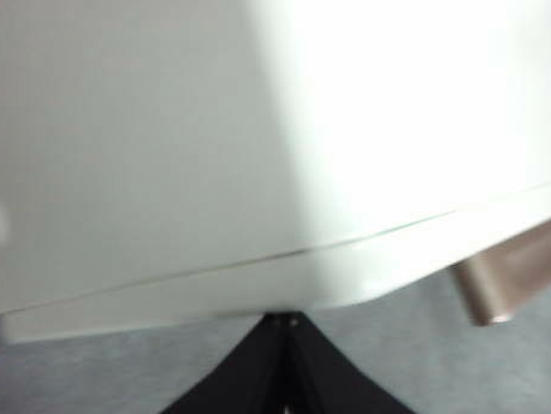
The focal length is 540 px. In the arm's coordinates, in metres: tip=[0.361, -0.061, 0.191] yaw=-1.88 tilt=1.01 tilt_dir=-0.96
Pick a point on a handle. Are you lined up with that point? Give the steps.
Handle: at (522, 272)
Where the gripper would land if lowered vertically: (1, 391)
Gap right in the picture ≈ 0.110 m
Gap up in the picture ≈ 0.035 m
Picture right, in the arm's axes = (cos(yaw), sin(yaw)) = (cos(-1.88), sin(-1.88)) = (-0.304, -0.953)
Picture up, in the arm's axes = (-sin(yaw), cos(yaw)) = (0.953, -0.304)
Move = gap right × picture right + gap up × picture up = 0.110 × (-0.304, -0.953) + 0.035 × (0.953, -0.304) = (0.000, -0.115) m
New position = tip + move = (0.361, -0.061) + (0.000, -0.115) = (0.361, -0.176) m
Length of the move = √(0.000² + (-0.115)²) = 0.115 m
Lined up (within 0.02 m)? 0.115 ≥ 0.02, so no
